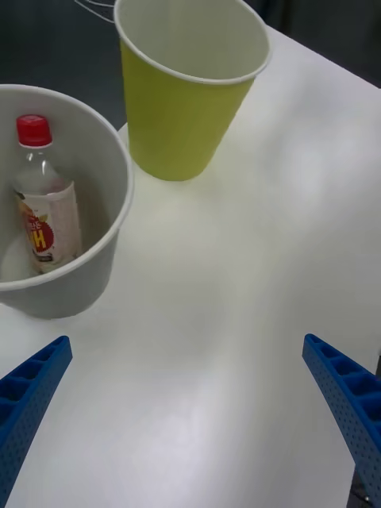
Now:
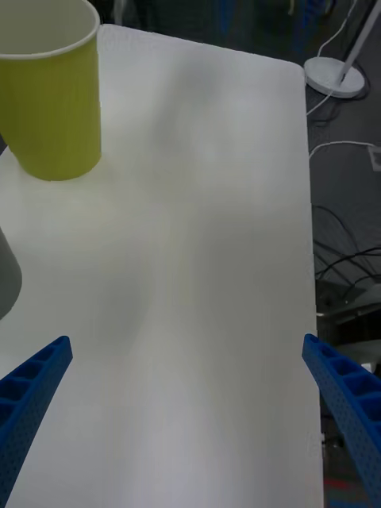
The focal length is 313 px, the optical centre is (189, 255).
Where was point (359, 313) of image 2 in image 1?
out of view
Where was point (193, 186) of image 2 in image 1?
[287, 224]
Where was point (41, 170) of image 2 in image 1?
[151, 166]
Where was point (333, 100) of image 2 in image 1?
out of view
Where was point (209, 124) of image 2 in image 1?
[318, 159]
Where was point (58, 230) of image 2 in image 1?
[152, 233]
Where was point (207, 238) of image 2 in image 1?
[288, 285]
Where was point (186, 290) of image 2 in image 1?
[256, 333]
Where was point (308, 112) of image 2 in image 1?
out of view
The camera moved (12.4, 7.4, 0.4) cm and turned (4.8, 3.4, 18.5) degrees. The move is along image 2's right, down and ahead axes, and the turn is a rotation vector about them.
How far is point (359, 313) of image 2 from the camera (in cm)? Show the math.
In image 1: out of view, so can't triangulate
Depth: about 76.5 cm
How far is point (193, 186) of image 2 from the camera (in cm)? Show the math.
In image 1: (287, 224)
Lens distortion: small
With the camera's turn undone = (287, 224) rotated by (-4.8, -3.4, -18.5) degrees = (256, 224)
Disparity in x = 256 - 193 = 63 px
Pixels from centre = 256 - 189 = 67 px
Depth = (focal length * move right - pixels from centre * move ahead) / disparity = (313 * 12.4 - 67 * 0.4) / 63 = (3881.2 - 26.8) / 63 = 3854.4 / 63 = 61.2 cm
